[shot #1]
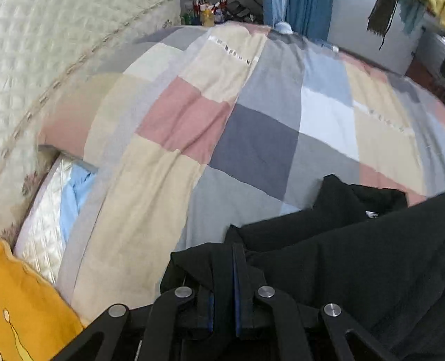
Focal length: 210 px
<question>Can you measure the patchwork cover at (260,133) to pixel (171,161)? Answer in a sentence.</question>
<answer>The segment joining the patchwork cover at (260,133) and pixel (171,161) has a length of 19.5 centimeters.</answer>
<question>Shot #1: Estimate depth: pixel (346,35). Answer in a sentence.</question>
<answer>The z-distance from the camera to pixel (346,35) is 146.5 centimeters.</answer>
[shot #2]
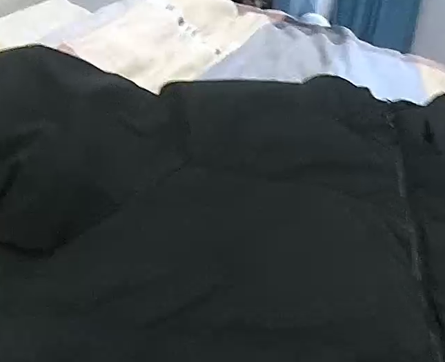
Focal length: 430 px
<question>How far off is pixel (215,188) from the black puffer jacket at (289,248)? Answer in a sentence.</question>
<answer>Taking depth into account, the black puffer jacket at (289,248) and pixel (215,188) are 7.9 centimeters apart.</answer>
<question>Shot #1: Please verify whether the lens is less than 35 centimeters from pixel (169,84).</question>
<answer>no</answer>
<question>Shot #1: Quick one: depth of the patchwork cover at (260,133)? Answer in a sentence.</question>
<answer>The picture puts the patchwork cover at (260,133) at a depth of 44.2 centimeters.</answer>
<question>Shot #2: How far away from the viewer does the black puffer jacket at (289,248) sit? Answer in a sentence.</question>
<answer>The black puffer jacket at (289,248) is at a depth of 26.2 centimeters.</answer>
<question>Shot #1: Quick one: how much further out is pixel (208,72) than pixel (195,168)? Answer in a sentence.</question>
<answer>The distance from the camera to pixel (208,72) exceeds that to pixel (195,168) by 9.4 centimeters.</answer>
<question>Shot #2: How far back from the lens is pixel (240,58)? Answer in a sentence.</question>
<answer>Looking through the camera, pixel (240,58) is about 70.4 centimeters away.</answer>
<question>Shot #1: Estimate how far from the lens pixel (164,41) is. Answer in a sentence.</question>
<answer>The camera's distance to pixel (164,41) comes out to 51.9 centimeters.</answer>
